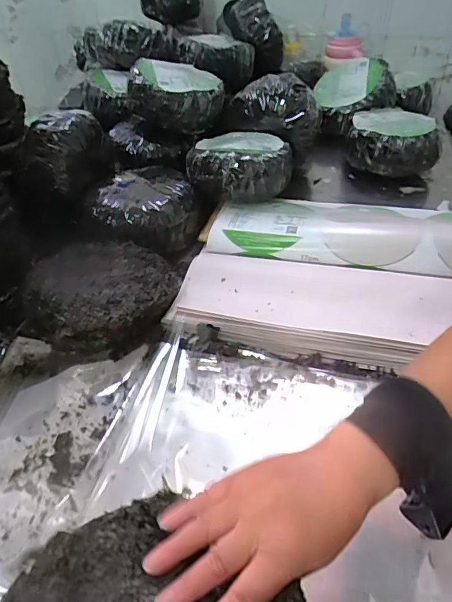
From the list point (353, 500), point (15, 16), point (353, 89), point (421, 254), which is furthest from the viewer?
point (15, 16)

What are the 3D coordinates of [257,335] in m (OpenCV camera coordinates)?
(0.043, 0.046, 0.613)

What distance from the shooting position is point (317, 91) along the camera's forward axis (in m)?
1.126

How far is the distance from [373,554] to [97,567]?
0.251 metres

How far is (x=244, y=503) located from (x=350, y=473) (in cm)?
7.7

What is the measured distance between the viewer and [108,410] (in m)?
0.546

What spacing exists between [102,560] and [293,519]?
0.135m

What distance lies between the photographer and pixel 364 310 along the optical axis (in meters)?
0.630

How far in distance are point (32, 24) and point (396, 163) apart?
1.516m

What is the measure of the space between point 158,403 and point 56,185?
1.417ft

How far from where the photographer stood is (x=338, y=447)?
0.336 metres

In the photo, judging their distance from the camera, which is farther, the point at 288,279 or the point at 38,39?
the point at 38,39

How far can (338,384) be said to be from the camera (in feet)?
1.824

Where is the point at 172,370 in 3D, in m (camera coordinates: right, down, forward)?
(-0.069, 0.088, 0.583)

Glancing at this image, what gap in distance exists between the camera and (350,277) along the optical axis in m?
0.696

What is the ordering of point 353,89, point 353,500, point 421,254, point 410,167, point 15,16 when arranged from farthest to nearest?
point 15,16, point 353,89, point 410,167, point 421,254, point 353,500

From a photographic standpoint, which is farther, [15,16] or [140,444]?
[15,16]

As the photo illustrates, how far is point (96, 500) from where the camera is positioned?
464 millimetres

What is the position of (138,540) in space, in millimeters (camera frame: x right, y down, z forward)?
(-62, 168, 322)

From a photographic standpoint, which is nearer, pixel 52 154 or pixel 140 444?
pixel 140 444

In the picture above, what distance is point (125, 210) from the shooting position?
74.6 cm

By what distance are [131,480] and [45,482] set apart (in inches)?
3.56

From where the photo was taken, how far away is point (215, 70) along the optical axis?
110.6cm
